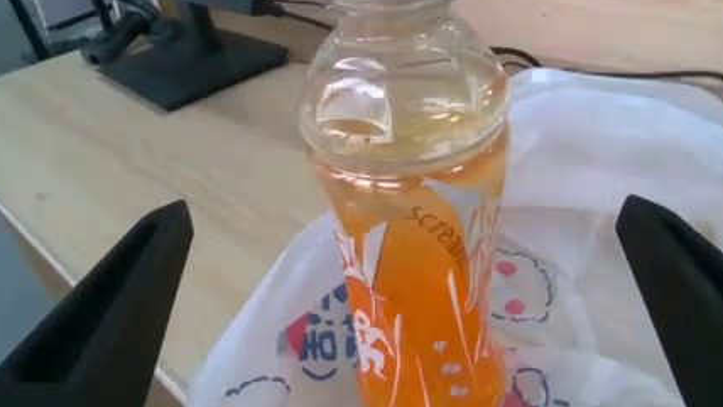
> I'd like to know how much farther point 701,54 is than point 186,303 from where the camera is.
around 11.5 centimetres
> Distance of point 580,355 from camera < 14 centimetres?
no
> What's the depth of point 277,168 in this frame?
around 46.5 centimetres
> What depth would a depth sensor at the camera report for point 693,159?
around 25.5 centimetres
> which one is more distant point 250,184 or point 522,348
point 250,184
> Compute the norm of the vector from point 250,184 to point 522,348.
around 26.3 centimetres
